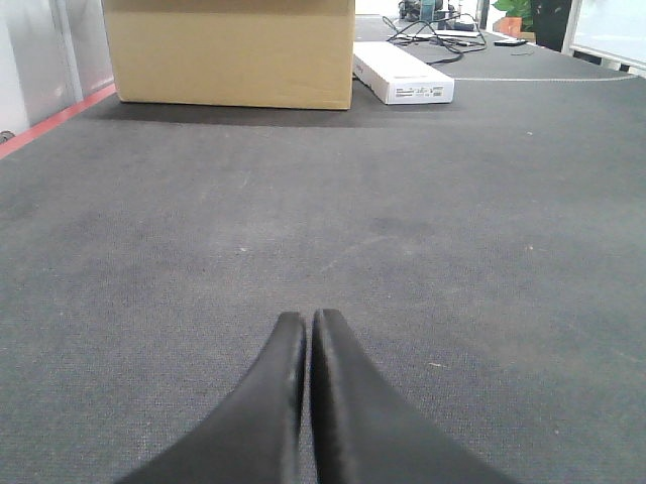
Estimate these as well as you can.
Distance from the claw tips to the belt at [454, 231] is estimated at 42.7 centimetres.
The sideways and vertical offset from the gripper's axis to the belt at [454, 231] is 15.4 centimetres to the right and 13.2 centimetres down.
